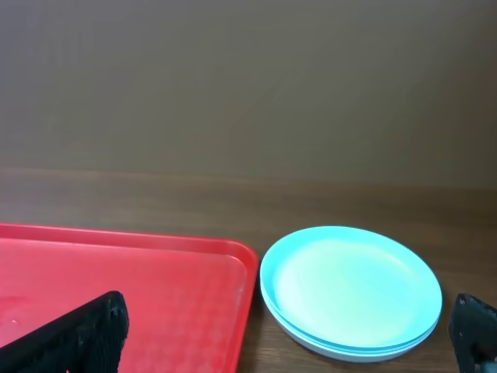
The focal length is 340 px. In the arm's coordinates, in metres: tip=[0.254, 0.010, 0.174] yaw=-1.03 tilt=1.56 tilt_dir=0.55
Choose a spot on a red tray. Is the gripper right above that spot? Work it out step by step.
Red tray: pixel (37, 269)
Going straight down, the gripper lands: below the image
Offset right in the image: about -0.280 m
Offset up in the image: about 0.227 m
Image right, in the arm's axes = (cos(yaw), sin(yaw)) = (cos(-1.03), sin(-1.03)) = (0.515, -0.857)
Image up, in the arm's axes = (-sin(yaw), cos(yaw)) = (0.857, 0.515)
Move = offset right * image right + offset up * image up = -0.280 * (0.515, -0.857) + 0.227 * (0.857, 0.515) = (0.050, 0.357) m
Goal = tip + move = (0.254, 0.010) + (0.050, 0.357) = (0.304, 0.367) m
Distance to move = sqrt(0.050^2 + 0.357^2) = 0.360 m
Lined up (within 0.02 m)? 0.360 >= 0.02, so no
